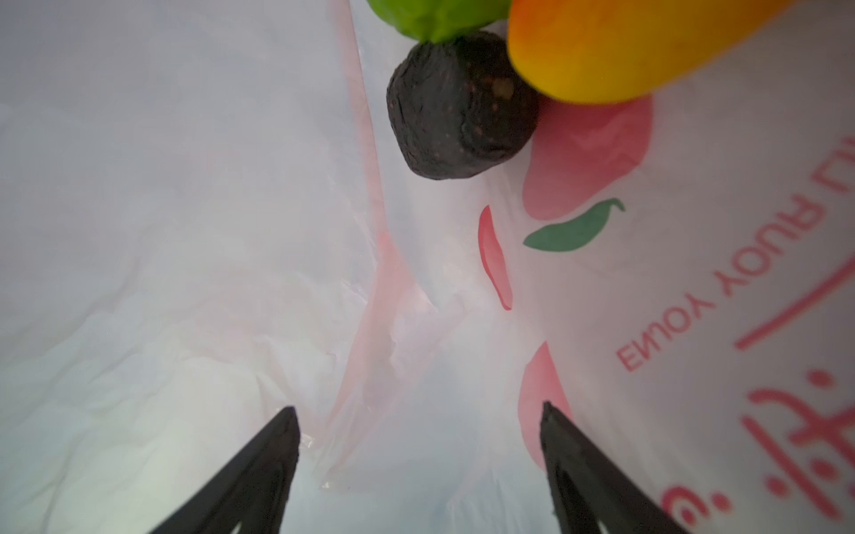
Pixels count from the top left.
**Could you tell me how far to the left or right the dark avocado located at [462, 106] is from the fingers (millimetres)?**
15 millimetres to the right

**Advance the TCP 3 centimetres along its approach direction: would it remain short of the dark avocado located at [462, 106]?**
Yes

